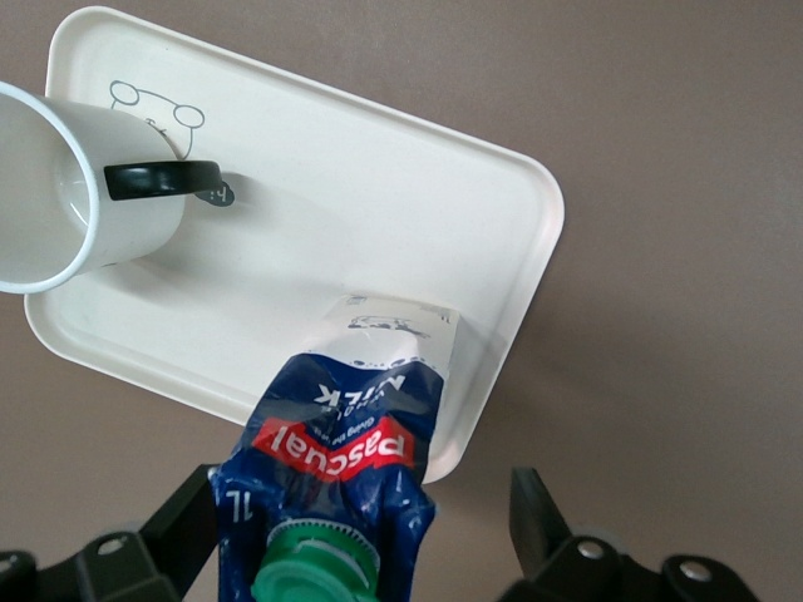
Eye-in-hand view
Prompt: What lateral offset separates the milk at (346,477) from the gripper's fingertips (millimetres)?
Response: left 6 millimeters

Prompt: Vertical misalignment, gripper frame, to the milk at (346,477): how much and which way (millimetres)?
Response: up 12 millimeters

